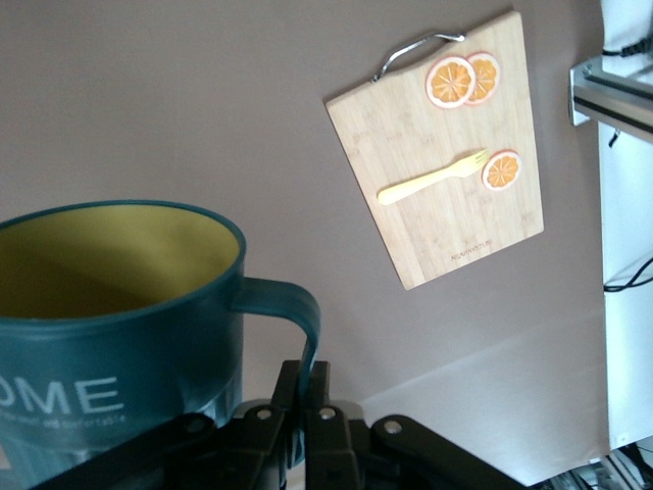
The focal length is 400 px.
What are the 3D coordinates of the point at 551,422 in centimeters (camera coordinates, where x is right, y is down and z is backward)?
(58.3, 45.4, -103.0)

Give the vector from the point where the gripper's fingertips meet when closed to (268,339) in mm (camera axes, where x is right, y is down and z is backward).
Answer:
(-95, 93, -520)

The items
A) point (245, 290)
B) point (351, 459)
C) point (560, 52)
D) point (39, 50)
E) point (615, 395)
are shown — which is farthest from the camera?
point (615, 395)

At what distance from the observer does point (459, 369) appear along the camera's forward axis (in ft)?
2.714

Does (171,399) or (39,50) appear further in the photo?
(39,50)

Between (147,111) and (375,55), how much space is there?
268 millimetres

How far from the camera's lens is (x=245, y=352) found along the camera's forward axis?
69.5 cm

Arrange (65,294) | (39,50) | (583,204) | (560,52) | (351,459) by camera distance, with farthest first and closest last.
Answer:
(583,204), (560,52), (39,50), (65,294), (351,459)

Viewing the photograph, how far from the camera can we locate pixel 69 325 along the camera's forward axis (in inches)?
3.45

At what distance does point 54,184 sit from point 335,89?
0.357m

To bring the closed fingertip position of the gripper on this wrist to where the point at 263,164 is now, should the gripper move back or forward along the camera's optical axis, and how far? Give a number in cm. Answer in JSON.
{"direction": "forward", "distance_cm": 34.0}

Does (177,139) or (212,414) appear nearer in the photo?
(212,414)

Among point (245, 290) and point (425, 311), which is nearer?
point (245, 290)

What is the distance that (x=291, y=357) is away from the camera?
72.2 centimetres

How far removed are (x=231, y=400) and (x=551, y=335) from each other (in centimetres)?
85.0

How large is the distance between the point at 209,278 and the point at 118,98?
0.380 meters

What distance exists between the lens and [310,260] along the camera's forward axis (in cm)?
60.4

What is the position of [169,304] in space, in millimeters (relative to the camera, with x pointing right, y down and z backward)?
(-39, 13, -96)

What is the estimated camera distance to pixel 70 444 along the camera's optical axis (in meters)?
0.103

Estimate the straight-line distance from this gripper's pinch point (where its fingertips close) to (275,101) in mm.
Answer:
384

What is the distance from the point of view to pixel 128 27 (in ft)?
1.303

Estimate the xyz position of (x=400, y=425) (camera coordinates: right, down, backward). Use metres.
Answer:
(0.020, 0.049, -0.110)

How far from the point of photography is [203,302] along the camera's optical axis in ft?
0.336

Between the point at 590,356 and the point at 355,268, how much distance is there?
64.0 centimetres

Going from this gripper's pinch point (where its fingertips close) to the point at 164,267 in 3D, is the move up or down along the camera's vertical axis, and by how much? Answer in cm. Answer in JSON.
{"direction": "up", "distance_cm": 5.5}

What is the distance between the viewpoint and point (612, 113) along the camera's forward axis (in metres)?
0.455

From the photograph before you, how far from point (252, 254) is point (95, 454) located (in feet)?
1.570
